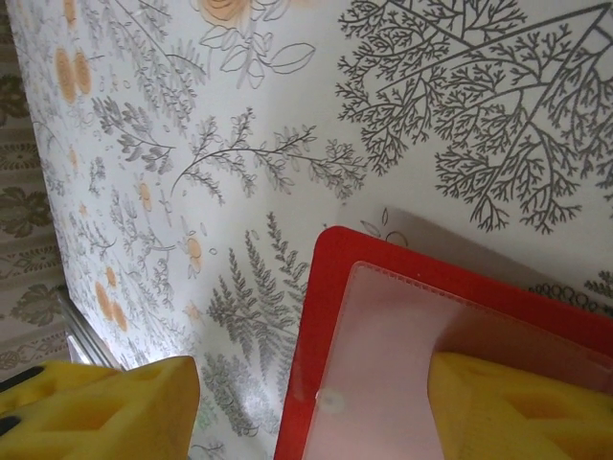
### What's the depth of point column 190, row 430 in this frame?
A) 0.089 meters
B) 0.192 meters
A

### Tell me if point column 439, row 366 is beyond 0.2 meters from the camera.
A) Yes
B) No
B

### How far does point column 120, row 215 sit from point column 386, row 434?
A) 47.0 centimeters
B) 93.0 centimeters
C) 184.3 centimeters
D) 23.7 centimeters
D

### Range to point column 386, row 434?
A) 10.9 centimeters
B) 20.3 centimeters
A

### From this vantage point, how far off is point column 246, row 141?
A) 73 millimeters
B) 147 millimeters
B

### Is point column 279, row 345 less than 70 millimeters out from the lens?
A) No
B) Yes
A

